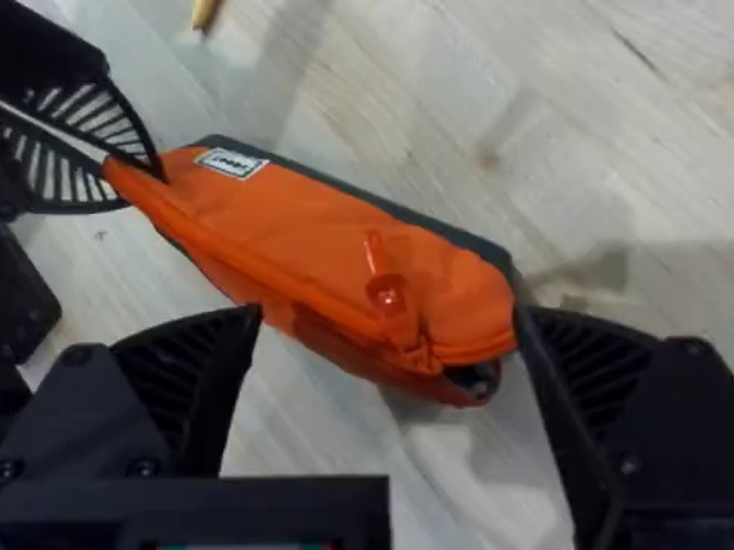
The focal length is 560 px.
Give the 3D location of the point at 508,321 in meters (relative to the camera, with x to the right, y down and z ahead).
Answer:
(0.061, 0.020, 0.240)

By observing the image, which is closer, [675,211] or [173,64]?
[675,211]

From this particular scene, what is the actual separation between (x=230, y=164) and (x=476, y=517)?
9.23 inches

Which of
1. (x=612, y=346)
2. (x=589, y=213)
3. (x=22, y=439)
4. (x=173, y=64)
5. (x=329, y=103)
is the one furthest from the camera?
(x=173, y=64)

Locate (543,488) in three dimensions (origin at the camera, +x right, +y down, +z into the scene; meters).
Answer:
(0.092, 0.112, 0.291)

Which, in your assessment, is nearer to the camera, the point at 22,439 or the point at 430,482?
the point at 22,439

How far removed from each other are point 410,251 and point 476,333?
50mm

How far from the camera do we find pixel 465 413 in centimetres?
30.6

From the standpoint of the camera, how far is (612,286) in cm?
27.3

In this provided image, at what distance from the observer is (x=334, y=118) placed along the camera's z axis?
1.079 ft

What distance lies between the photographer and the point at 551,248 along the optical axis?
0.284 metres

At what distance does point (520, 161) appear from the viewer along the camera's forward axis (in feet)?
0.944

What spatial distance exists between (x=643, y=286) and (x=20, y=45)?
30.1 centimetres

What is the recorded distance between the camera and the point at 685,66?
256mm

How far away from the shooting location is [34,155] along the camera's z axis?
0.262m

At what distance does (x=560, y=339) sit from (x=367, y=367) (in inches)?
4.17

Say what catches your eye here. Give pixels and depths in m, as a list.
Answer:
- bag (331,275): 0.238 m

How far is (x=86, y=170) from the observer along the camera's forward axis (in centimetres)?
27.5
